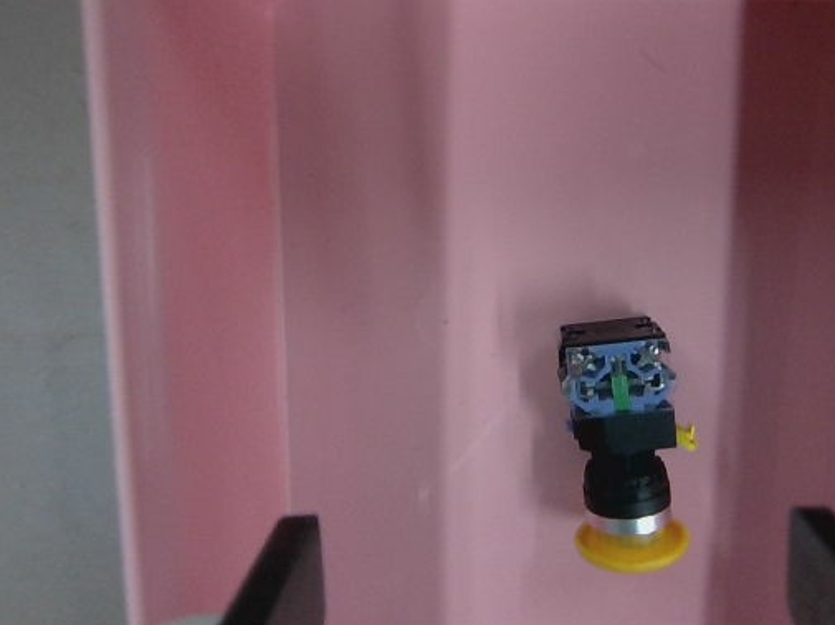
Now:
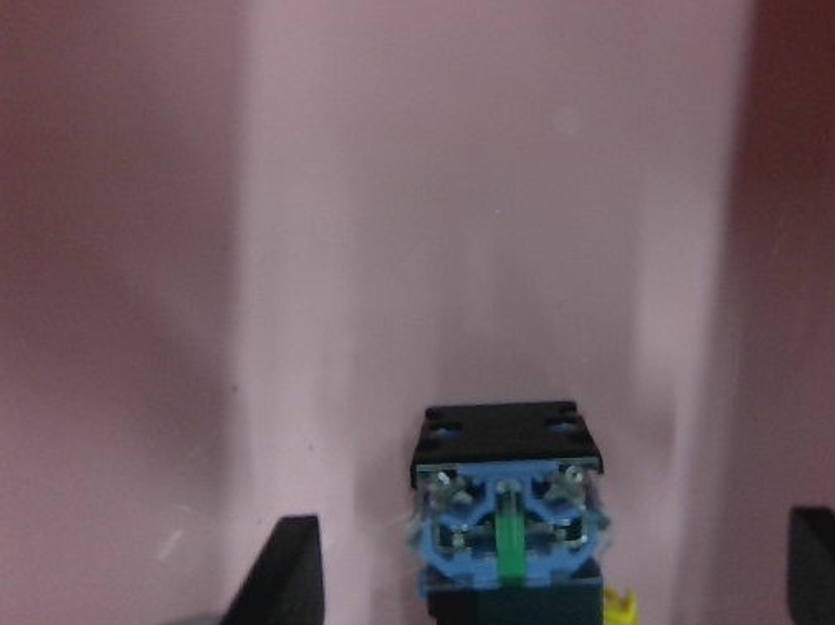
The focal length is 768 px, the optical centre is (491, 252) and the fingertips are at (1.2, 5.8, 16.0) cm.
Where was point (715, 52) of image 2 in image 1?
[719, 103]
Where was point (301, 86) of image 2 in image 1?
[479, 145]
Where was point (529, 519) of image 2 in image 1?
[630, 376]
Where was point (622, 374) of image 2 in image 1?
[677, 298]
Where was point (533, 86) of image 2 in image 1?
[615, 131]
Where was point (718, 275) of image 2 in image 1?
[731, 236]
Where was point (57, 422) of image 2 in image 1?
[343, 348]
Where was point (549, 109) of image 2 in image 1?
[625, 144]
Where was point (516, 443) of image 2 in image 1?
[620, 334]
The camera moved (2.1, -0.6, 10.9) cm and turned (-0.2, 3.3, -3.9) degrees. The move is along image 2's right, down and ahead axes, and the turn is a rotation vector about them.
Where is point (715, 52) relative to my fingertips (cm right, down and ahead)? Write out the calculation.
In image 1: (719, 103)
Lens distortion: small
Corrected for the turn = (719, 103) rotated by (0.2, -3.3, 3.9) degrees = (681, 117)
Disparity in y = 117 - 52 = 65 px
Pixels from centre = 117 - 252 = -135 px
Depth = (focal length * move down - pixels from centre * move ahead) / disparity = (768 * (-0.6) - (-135) * 10.9) / 65 = (-460.8 - (-1471.5)) / 65 = 1010.7 / 65 = 15.5 cm
Right of the camera = (x - centre x) * depth / focal length = (715 - 491) * 15.5 / 768 = 4.5 cm
Down from the camera = (y - centre y) * depth / focal length = (52 - 252) * 15.5 / 768 = -4.0 cm
From the fingertips = (right, down, depth) - fingertips = (4.5, -4.0, 15.5) - (1.2, 5.8, 16.0) = (3.3, -9.8, -0.5) cm
Between the fingers? no
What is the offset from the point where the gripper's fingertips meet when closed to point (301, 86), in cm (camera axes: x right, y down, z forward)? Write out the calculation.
In image 1: (479, 145)
Lens distortion: small
Corrected for the turn = (479, 145) rotated by (0.2, -3.3, 3.9) degrees = (442, 140)
Disparity in x = 442 - 301 = 141 px
Pixels from centre = 442 - 491 = -49 px
Depth = (focal length * move right - pixels from centre * move ahead) / disparity = (768 * 2.1 - (-49) * 10.9) / 141 = (1612.8 - (-534.1)) / 141 = 2146.9 / 141 = 15.2 cm
Right of the camera = (x - centre x) * depth / focal length = (301 - 491) * 15.2 / 768 = -3.8 cm
Down from the camera = (y - centre y) * depth / focal length = (86 - 252) * 15.2 / 768 = -3.3 cm
From the fingertips = (right, down, depth) - fingertips = (-3.8, -3.3, 15.2) - (1.2, 5.8, 16.0) = (-5.0, -9.1, -0.8) cm
Between the fingers? no
